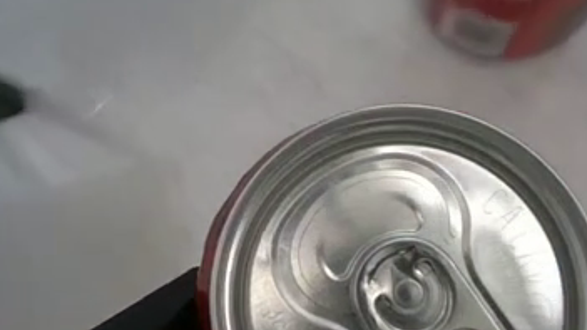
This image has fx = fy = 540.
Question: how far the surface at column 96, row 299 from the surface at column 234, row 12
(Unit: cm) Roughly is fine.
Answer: approximately 13 centimeters

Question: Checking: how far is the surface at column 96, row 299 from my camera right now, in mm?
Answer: approximately 212 millimeters

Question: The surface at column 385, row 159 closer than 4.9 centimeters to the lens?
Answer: no

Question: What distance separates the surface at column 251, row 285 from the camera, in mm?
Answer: approximately 78 millimeters

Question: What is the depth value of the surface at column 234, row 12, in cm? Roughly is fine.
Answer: approximately 22 centimeters

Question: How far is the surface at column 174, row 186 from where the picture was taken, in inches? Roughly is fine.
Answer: approximately 8 inches

